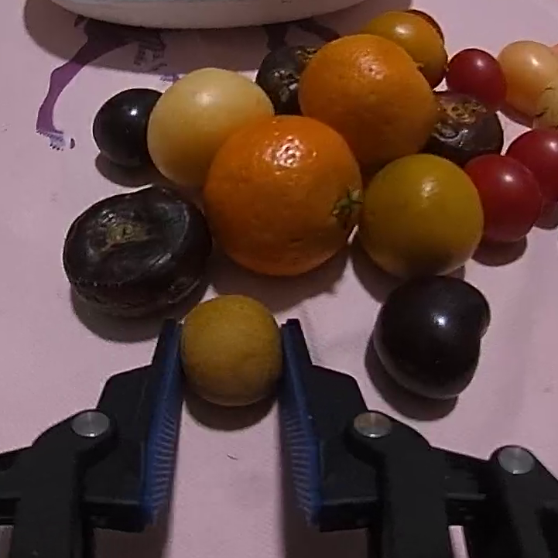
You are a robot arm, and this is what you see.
Query: Set the gripper width for the yellow speckled fruit located at 229,338: how wide is it, in centimeters?
Result: 2.4 cm
Query: Which has the lower depth value, the red cherry tomato located at 543,150 or the yellow speckled fruit located at 229,338?
Result: the yellow speckled fruit
Query: Find the distance between the yellow speckled fruit located at 229,338 and the red cherry tomato located at 543,150. (Unit: centimeters)
Result: 12.7 cm
